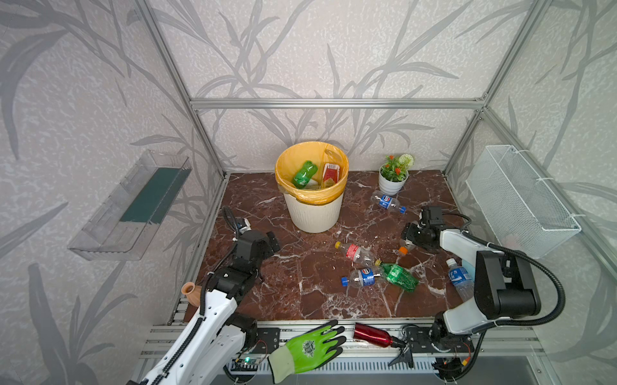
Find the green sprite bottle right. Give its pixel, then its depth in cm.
(399, 275), 85.9 cm
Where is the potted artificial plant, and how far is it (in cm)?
(393, 174), 103.6 cm
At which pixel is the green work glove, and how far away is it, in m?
(318, 344), 0.731 m
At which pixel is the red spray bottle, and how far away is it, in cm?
(364, 332), 73.0 cm
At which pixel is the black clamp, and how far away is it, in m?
(406, 355), 0.710 m
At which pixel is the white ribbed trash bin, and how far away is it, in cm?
(307, 218), 90.4 cm
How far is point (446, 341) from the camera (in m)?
0.685
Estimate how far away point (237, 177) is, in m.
1.213
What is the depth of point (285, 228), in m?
1.019
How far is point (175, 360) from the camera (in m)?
0.419
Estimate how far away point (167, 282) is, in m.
0.862
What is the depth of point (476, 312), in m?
0.530
